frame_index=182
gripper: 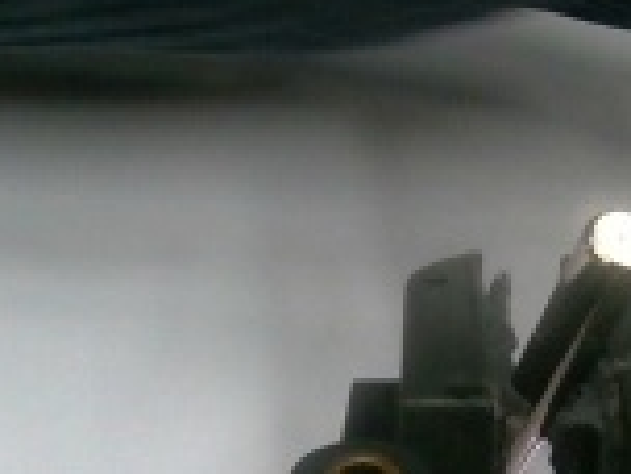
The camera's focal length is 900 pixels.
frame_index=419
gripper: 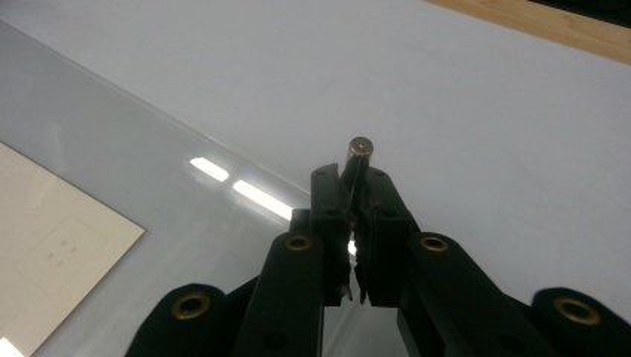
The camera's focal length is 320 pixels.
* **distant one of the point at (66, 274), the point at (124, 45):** The point at (124, 45)
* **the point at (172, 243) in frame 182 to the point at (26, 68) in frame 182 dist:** 0.058 m
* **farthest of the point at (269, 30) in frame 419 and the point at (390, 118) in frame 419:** The point at (269, 30) in frame 419
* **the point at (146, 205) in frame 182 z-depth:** 0.197 m
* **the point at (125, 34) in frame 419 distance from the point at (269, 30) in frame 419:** 0.097 m
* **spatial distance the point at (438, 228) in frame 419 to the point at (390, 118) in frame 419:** 0.068 m
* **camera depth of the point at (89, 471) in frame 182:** 0.163 m
